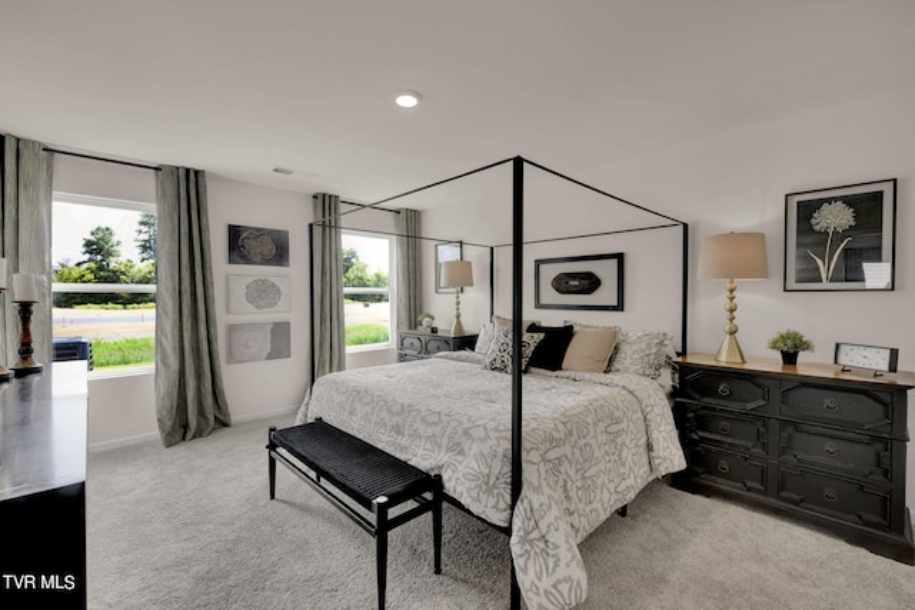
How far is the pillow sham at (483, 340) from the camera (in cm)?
385.7
